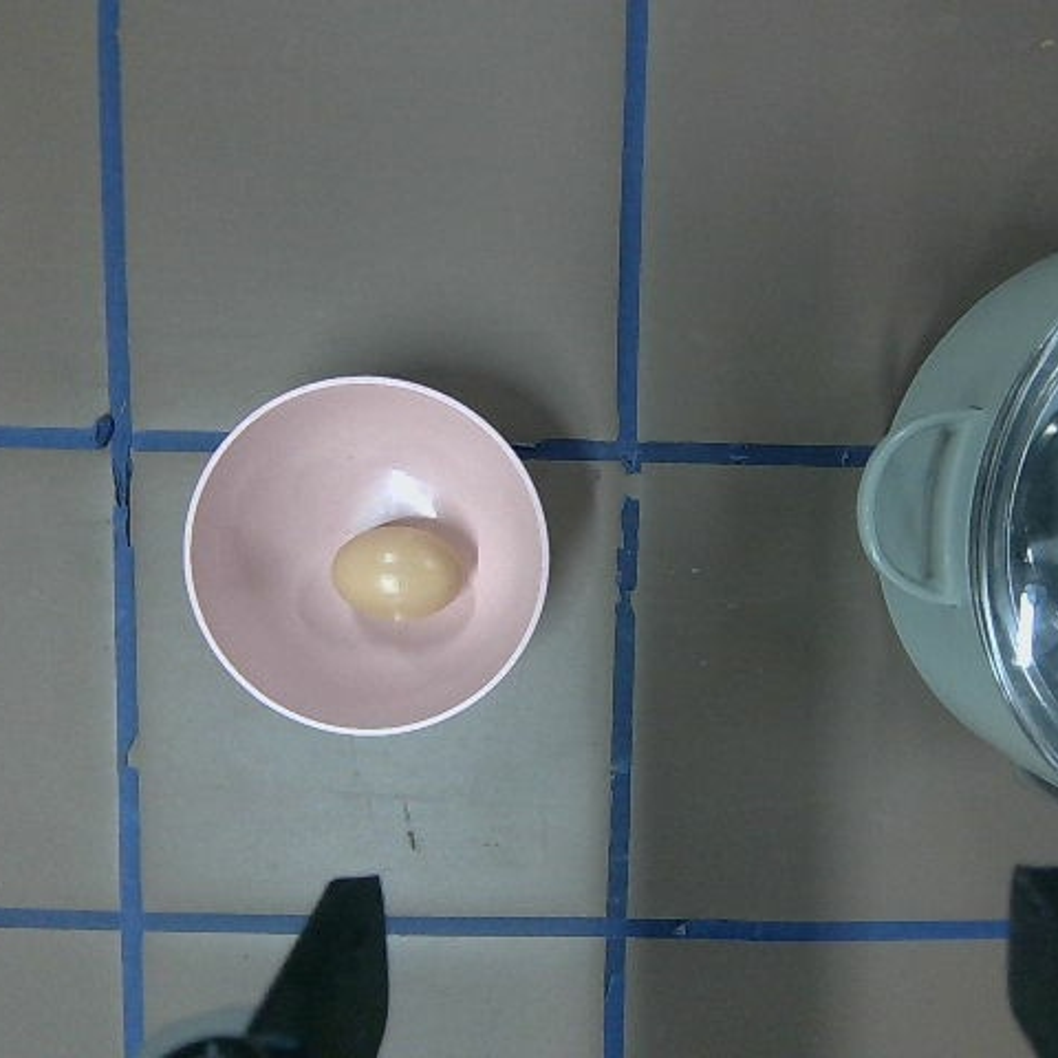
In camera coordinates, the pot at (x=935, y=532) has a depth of 377 mm.
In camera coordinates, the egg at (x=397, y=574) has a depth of 448 mm.
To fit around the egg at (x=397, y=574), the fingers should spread 58 mm.
